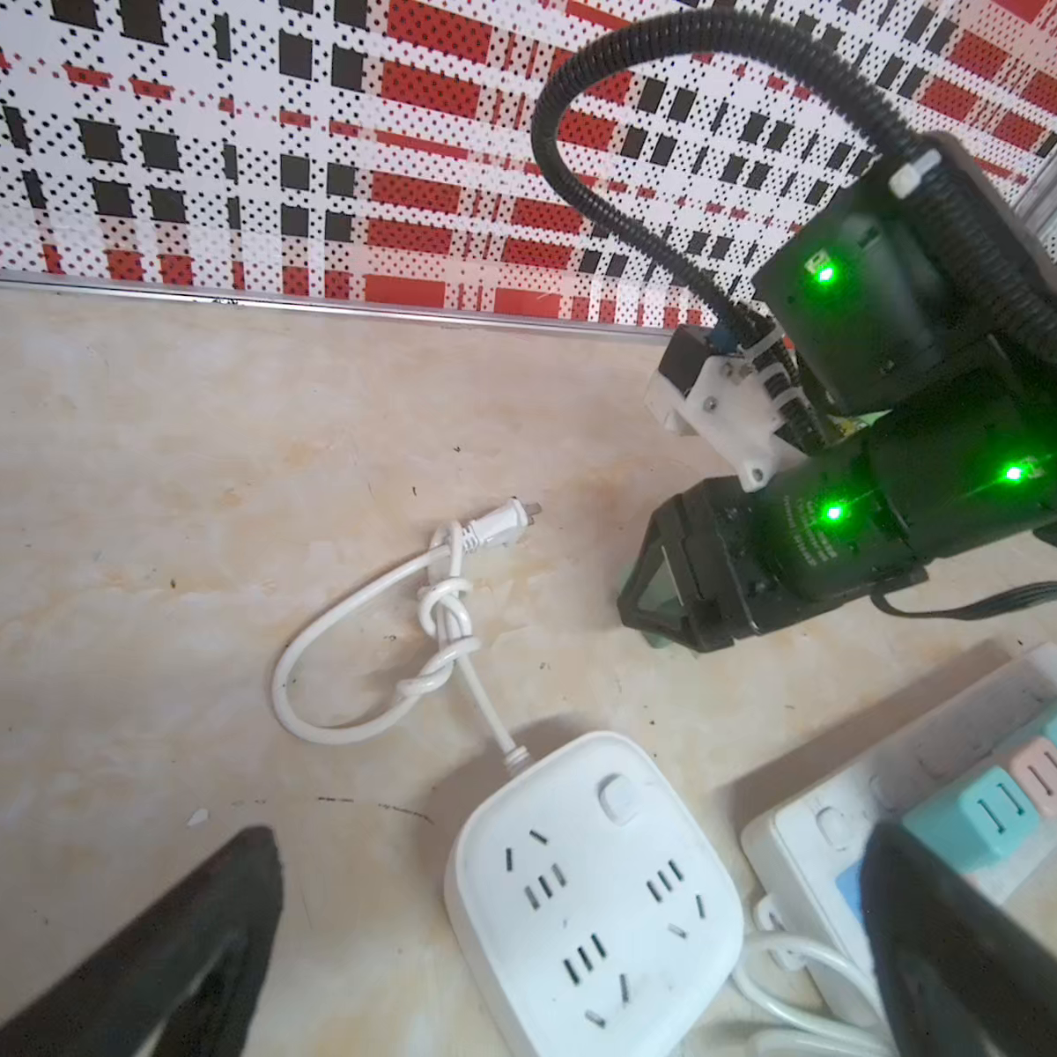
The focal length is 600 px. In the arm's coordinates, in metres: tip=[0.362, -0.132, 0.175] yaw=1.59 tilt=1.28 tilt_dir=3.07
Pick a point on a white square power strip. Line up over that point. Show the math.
White square power strip: pixel (589, 890)
Where the gripper would land: (425, 1039)
Offset right in the image ≈ 0.051 m
Offset up in the image ≈ 0.039 m
Image right, in the arm's axes = (cos(yaw), sin(yaw)) = (cos(1.59), sin(1.59)) = (-0.019, 1.000)
Image up, in the arm's axes = (-sin(yaw), cos(yaw)) = (-1.000, -0.019)
Move = offset right × image right + offset up × image up = 0.051 × (-0.019, 1.000) + 0.039 × (-1.000, -0.019) = (-0.040, 0.050) m
Target = tip + move = (0.362, -0.132) + (-0.040, 0.050) = (0.322, -0.082) m
Distance to move = √((-0.040)² + 0.050²) = 0.064 m
Already lined up (within 0.02 m)? 0.064 ≥ 0.02, so no
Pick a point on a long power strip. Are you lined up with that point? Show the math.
Long power strip: pixel (807, 838)
Where the gripper would land: (425, 1039)
Offset right in the image ≈ 0.154 m
Offset up in the image ≈ 0.066 m
Image right, in the arm's axes = (cos(yaw), sin(yaw)) = (cos(1.59), sin(1.59)) = (-0.019, 1.000)
Image up, in the arm's axes = (-sin(yaw), cos(yaw)) = (-1.000, -0.019)
Move = offset right × image right + offset up × image up = 0.154 × (-0.019, 1.000) + 0.066 × (-1.000, -0.019) = (-0.069, 0.153) m
Target = tip + move = (0.362, -0.132) + (-0.069, 0.153) = (0.293, 0.021) m
Distance to move = √((-0.069)² + 0.153²) = 0.168 m
Lined up (within 0.02 m)? 0.168 ≥ 0.02, so no
